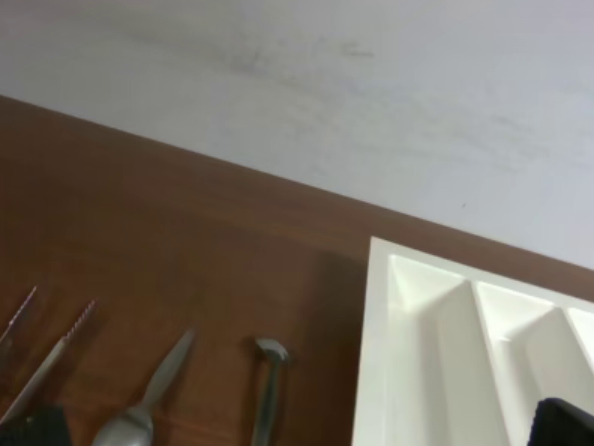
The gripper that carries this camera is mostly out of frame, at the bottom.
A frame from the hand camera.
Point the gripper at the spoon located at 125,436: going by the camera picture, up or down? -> down
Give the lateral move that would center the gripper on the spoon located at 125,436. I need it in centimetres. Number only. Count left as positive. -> +9.5
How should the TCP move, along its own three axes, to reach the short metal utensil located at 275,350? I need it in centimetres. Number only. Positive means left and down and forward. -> [+2.2, +14.7, +21.7]
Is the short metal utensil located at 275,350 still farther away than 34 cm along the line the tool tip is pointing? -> No.
